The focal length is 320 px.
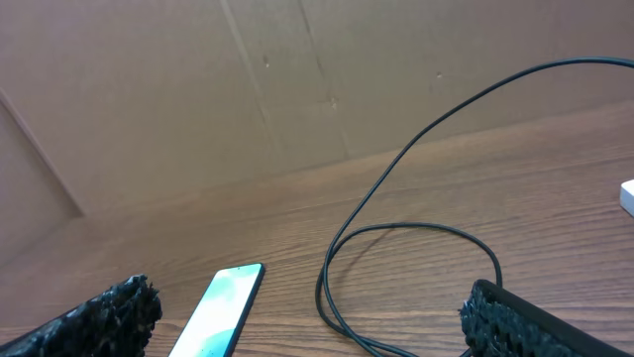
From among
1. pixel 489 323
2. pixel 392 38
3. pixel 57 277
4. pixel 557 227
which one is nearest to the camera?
pixel 489 323

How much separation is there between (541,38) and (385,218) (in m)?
0.370

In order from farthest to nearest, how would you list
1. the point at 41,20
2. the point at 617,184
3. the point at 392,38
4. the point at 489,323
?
the point at 41,20 > the point at 392,38 > the point at 617,184 > the point at 489,323

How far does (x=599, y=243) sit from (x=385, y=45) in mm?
405

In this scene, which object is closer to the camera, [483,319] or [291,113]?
[483,319]

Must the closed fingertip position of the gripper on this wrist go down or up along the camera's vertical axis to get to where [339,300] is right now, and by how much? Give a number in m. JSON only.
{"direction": "down", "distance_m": 0.095}

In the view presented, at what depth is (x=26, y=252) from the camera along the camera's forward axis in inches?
33.22

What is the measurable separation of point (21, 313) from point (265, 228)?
1.497ft

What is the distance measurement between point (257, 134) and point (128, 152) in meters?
0.362

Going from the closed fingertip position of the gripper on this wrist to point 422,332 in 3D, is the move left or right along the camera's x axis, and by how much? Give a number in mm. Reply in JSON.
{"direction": "right", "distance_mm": 93}

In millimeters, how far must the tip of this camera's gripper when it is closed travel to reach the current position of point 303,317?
262

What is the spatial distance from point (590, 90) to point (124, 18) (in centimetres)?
84.7

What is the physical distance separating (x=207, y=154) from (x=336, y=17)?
40.7 cm

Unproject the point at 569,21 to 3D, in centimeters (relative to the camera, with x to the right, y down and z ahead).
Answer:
(37.5, -22.9, 46.9)

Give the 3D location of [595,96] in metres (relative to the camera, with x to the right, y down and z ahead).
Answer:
(0.444, -0.127, 0.503)

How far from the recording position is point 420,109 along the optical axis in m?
0.577

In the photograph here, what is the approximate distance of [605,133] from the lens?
0.432m

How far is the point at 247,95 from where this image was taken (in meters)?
0.649

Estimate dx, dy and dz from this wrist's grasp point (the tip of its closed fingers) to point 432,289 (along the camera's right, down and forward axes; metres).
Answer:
(0.114, 0.073, 0.214)

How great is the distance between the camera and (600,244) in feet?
0.948

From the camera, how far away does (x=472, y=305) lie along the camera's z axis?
0.093m

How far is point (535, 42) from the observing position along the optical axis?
0.489 meters

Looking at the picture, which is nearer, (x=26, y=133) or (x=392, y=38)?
(x=392, y=38)

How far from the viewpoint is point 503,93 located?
53.2 centimetres

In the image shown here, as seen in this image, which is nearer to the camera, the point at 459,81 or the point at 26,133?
the point at 459,81

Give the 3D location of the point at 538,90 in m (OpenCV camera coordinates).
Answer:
(0.364, -0.140, 0.518)

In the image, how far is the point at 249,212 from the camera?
1.946 feet
